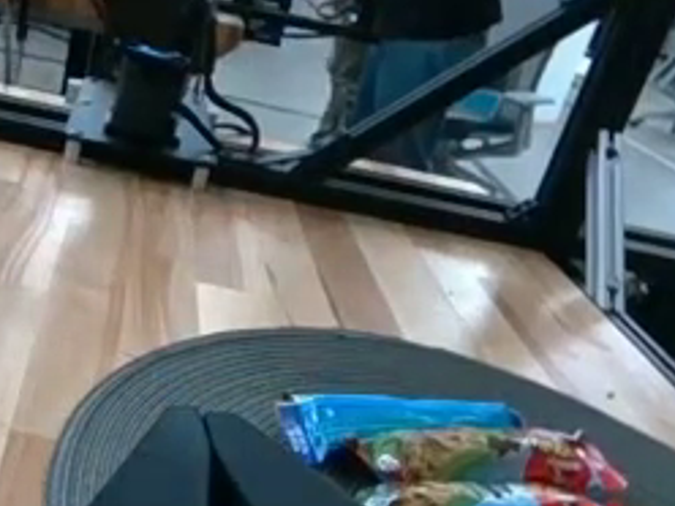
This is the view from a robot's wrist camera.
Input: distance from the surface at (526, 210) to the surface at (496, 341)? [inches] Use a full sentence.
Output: The distance from the surface at (526, 210) to the surface at (496, 341) is 9.0 inches.
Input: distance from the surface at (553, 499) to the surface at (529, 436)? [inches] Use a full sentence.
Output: The distance from the surface at (553, 499) to the surface at (529, 436) is 1.7 inches.
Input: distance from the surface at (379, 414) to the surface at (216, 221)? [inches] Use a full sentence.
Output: The distance from the surface at (379, 414) to the surface at (216, 221) is 11.7 inches.
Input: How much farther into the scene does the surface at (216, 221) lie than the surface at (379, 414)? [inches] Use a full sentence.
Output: Relative to the surface at (379, 414), the surface at (216, 221) is further back by 10.1 inches.
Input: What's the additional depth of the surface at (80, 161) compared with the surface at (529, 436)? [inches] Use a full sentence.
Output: The distance from the camera to the surface at (80, 161) exceeds that to the surface at (529, 436) by 10.8 inches.
